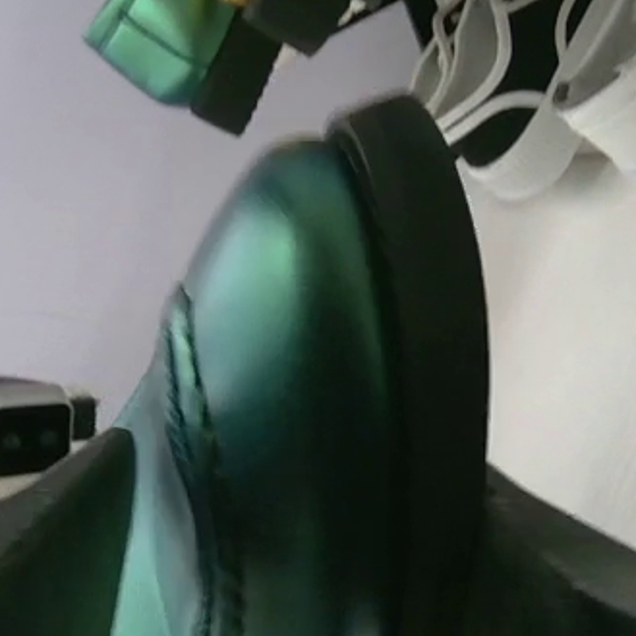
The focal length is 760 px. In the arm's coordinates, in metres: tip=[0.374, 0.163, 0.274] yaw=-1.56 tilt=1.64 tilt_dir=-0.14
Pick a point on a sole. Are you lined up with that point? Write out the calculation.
Sole: pixel (414, 203)
Where the gripper would land if it went straight down: (276, 443)
Error right in the image: about 0.063 m
Error up in the image: about -0.012 m (measured parallel to the ground, though from here the point appears above the landing spot)
Image right, in the arm's axes = (cos(yaw), sin(yaw)) = (cos(-1.56), sin(-1.56)) = (0.011, -1.000)
Image up, in the arm's axes = (-sin(yaw), cos(yaw)) = (1.000, 0.011)
Move = error right * image right + error up * image up = 0.063 * (0.011, -1.000) + (-0.012) * (1.000, 0.011) = (-0.011, -0.063) m
New position = tip + move = (0.374, 0.163) + (-0.011, -0.063) = (0.363, 0.100) m
Length of the move = sqrt((-0.011)^2 + (-0.063)^2) = 0.064 m
Lined up (within 0.02 m)? 0.064 >= 0.02, so no
